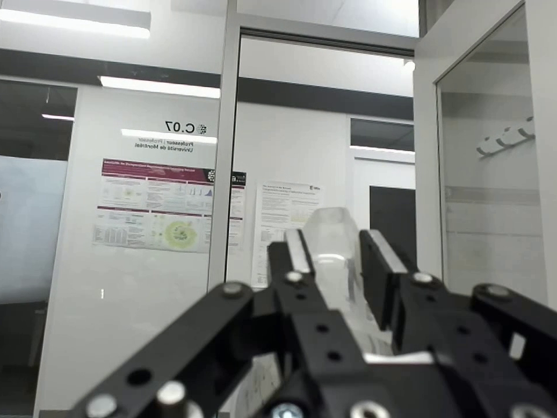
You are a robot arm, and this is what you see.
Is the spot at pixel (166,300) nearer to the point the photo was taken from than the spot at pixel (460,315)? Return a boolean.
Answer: False
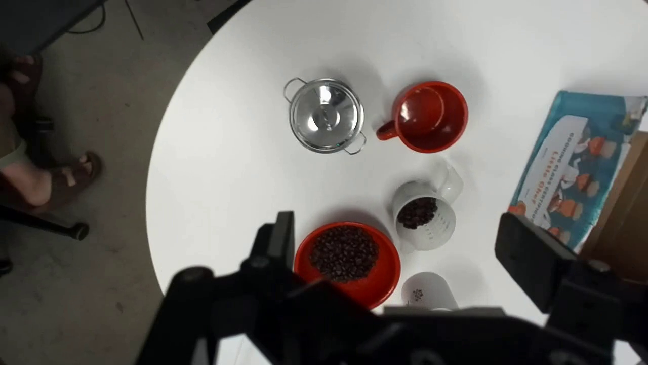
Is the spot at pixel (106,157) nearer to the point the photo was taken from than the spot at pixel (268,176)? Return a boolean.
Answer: False
